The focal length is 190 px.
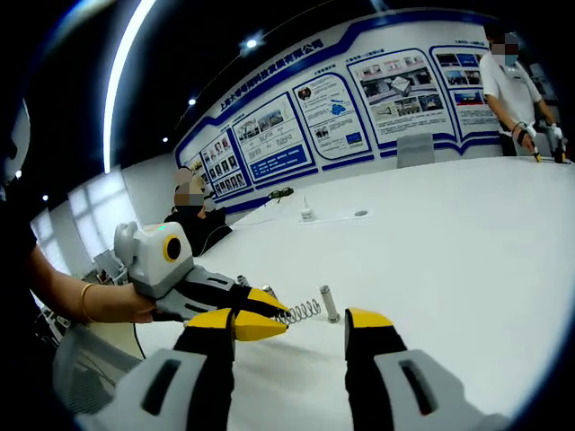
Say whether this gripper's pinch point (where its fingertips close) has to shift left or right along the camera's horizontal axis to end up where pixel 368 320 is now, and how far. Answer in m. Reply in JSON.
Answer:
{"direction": "right", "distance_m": 0.034}

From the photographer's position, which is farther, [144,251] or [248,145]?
[248,145]

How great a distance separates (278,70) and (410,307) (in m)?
2.77

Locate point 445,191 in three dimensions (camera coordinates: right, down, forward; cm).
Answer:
(46.8, -9.2, 42.7)

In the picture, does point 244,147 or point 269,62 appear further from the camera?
point 244,147

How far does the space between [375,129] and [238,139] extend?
211.7cm

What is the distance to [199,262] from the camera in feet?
2.01

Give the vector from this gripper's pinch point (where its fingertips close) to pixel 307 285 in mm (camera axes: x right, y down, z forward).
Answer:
(25, 48, 186)

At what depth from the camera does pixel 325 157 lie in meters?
2.27

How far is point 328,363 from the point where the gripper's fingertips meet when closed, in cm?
10.7

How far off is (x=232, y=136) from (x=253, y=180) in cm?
86.7

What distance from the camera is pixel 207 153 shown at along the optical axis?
337.0 cm

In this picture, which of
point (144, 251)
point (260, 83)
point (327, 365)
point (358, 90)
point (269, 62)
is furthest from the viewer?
point (260, 83)

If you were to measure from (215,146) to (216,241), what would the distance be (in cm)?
304.3

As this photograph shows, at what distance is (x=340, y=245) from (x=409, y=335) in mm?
261

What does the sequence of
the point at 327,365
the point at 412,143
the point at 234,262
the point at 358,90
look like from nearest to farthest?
the point at 327,365 → the point at 234,262 → the point at 412,143 → the point at 358,90

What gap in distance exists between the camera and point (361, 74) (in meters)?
1.50

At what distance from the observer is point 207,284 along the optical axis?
0.20 m

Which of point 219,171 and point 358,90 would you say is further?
point 219,171

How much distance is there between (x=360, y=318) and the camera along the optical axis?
82mm

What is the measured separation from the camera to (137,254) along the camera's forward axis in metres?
0.14

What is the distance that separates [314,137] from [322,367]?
2400mm

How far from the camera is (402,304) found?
194mm

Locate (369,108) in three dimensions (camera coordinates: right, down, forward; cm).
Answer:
(87.2, -125.8, 168.3)

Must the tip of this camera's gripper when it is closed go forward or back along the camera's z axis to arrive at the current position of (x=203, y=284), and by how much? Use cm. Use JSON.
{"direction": "forward", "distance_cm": 6.8}

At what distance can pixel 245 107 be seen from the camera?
246.0cm

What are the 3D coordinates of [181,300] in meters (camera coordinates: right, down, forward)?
(-0.110, 0.079, 0.157)
